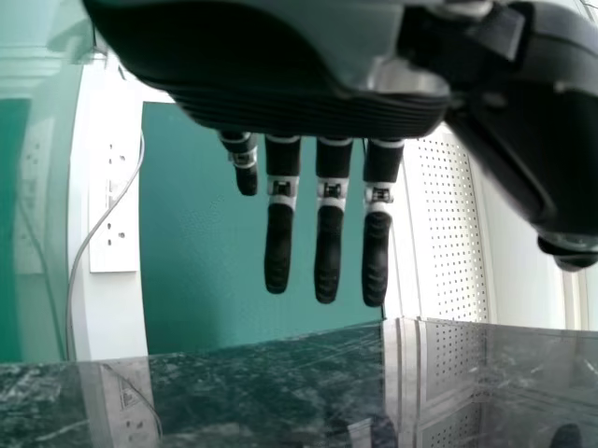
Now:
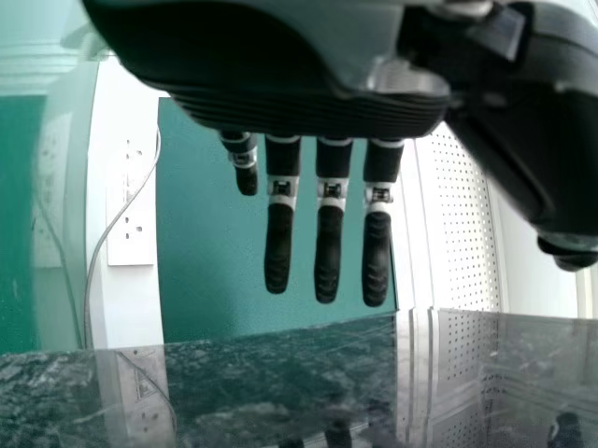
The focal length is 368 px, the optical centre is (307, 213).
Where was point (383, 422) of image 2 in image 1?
[349, 447]
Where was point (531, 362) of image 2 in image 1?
[513, 381]
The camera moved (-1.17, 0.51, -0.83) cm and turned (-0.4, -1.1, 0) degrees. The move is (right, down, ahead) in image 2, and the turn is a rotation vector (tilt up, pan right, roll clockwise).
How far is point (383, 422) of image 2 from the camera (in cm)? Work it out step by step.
In image 1: (349, 447)
Lens distortion: too large to triangulate
Depth: about 13.0 cm
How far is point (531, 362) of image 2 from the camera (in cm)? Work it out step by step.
In image 1: (513, 381)
Lens distortion: too large to triangulate
Depth: about 17.1 cm
